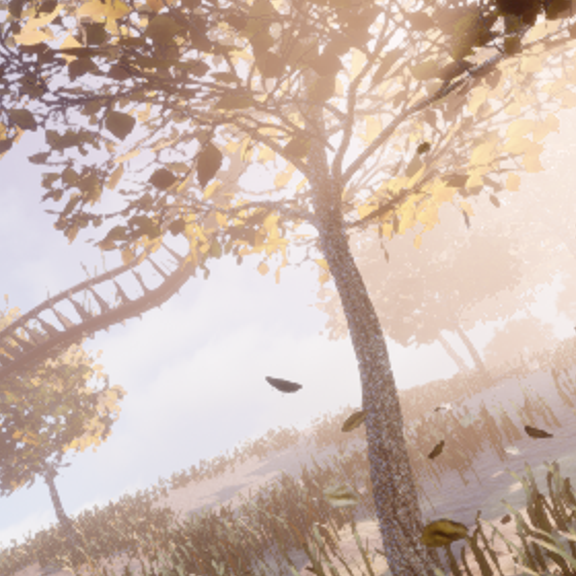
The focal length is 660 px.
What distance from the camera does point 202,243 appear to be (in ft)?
44.4

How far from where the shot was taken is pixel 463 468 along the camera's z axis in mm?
16929

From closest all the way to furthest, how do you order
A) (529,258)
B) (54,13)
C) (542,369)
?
(54,13), (542,369), (529,258)

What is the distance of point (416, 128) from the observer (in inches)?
536

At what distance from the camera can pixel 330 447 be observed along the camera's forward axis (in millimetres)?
35433

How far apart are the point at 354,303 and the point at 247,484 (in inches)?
980

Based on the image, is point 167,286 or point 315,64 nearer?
point 315,64

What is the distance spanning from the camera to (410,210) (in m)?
13.3

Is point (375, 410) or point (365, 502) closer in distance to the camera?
point (375, 410)

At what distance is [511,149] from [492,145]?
1.26 feet

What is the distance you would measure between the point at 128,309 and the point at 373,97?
1357 centimetres

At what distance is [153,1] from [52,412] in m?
22.5

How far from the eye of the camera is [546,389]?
2499cm

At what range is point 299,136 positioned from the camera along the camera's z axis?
8.44m

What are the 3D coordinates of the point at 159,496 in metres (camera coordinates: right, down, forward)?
(-8.26, 13.24, 39.93)

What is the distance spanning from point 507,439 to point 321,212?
11585mm

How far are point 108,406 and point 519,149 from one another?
22671 mm

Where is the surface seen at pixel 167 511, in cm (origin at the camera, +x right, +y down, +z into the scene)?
(-558, 1020, 2881)

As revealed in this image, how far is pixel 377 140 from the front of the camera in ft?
31.6

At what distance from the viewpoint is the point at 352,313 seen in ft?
31.0

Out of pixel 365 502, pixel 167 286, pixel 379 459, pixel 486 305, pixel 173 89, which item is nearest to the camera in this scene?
pixel 173 89

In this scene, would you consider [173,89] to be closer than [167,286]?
Yes

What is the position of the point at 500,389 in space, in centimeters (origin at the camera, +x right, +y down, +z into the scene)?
(985, 506, 3363)
